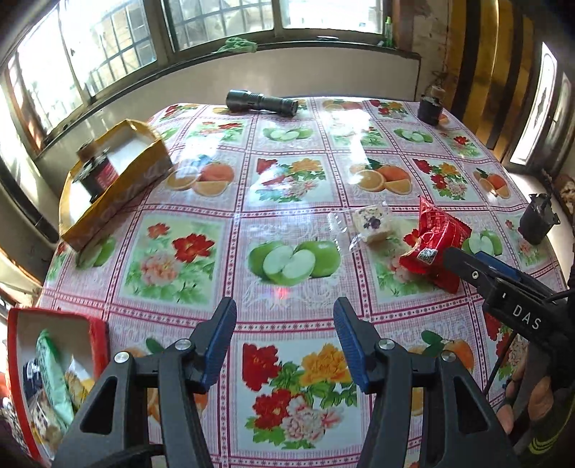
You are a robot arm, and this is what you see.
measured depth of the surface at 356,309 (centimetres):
17.7
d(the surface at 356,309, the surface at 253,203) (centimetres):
16.0
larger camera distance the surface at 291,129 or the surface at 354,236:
surface at 291,129
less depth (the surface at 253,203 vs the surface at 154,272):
surface at 154,272
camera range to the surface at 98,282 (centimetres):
16.9
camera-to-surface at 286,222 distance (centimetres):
23.4
